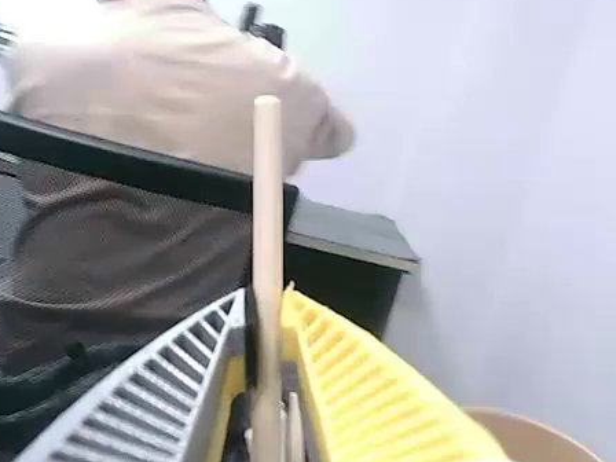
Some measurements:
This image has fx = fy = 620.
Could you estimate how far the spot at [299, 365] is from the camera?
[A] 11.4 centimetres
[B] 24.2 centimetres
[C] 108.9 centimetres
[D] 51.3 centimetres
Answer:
A
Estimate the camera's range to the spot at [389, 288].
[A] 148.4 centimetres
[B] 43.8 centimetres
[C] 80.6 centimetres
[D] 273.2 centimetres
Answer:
A
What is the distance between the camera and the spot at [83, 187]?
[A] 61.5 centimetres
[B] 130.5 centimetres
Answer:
A
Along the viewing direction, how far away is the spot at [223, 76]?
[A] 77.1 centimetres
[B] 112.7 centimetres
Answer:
A
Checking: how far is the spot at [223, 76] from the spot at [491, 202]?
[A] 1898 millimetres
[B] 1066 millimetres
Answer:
B
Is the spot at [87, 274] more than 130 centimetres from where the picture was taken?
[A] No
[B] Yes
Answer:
A
